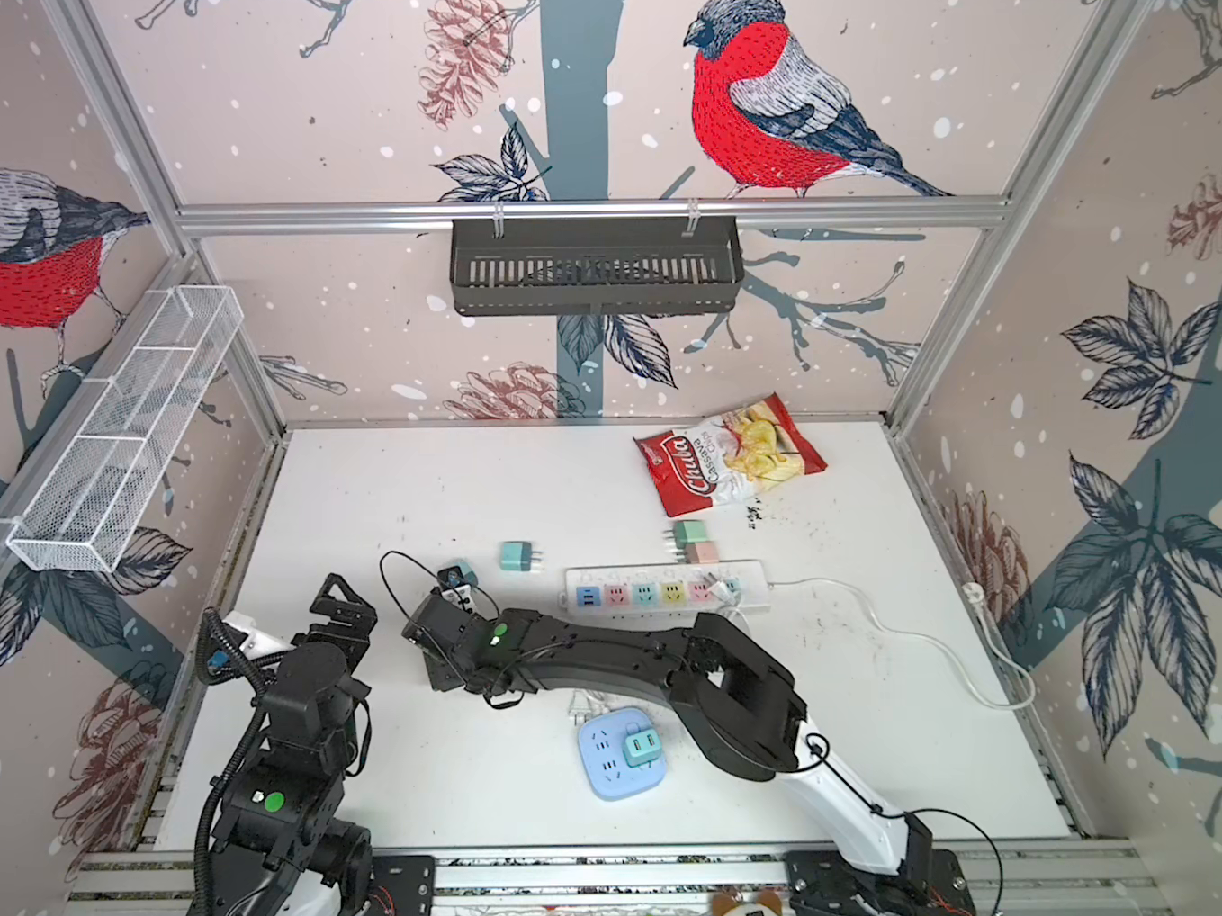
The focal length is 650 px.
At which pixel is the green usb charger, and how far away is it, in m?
(685, 532), 1.047 m
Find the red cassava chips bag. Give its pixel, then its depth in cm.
(722, 460), 111.5 cm
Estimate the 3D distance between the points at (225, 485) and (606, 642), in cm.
85.2
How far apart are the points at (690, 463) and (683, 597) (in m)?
0.26
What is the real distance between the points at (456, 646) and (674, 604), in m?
0.37
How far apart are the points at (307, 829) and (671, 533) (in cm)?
69.5
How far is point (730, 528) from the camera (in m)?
1.09
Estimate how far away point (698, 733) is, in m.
0.53
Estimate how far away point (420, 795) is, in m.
0.81
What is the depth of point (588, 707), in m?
0.88
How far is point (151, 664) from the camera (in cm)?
91.8
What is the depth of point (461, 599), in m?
0.83
